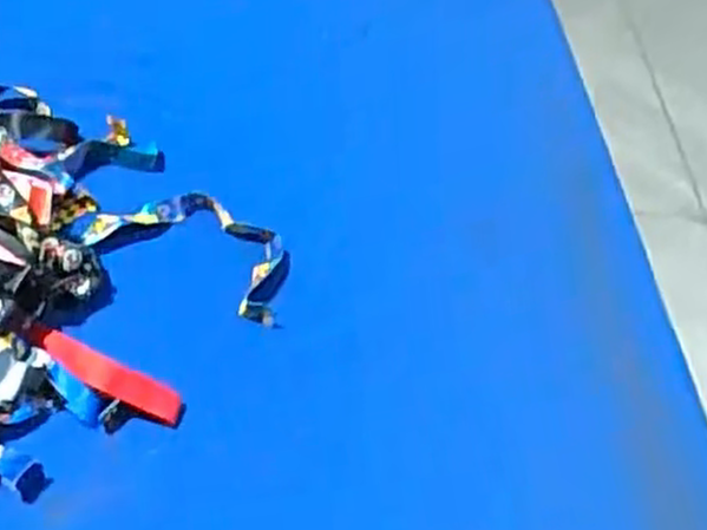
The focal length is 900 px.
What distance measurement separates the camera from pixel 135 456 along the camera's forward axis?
58.9 cm

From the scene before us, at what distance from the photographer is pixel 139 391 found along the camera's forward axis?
1.820ft

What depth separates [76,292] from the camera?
1.979 feet

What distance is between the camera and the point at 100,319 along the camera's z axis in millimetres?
620

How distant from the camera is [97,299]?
2.025ft

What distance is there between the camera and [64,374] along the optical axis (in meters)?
0.566

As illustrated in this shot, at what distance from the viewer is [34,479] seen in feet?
1.718

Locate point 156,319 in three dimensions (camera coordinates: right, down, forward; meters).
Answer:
(-0.146, 0.040, 0.646)

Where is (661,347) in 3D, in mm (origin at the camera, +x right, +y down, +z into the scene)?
(261, 75, 847)

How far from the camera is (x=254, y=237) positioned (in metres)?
0.691

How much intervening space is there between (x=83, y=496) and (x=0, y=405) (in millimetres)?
82

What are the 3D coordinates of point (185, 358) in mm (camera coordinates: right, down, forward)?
(-124, 69, 649)

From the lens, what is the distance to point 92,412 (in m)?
0.566
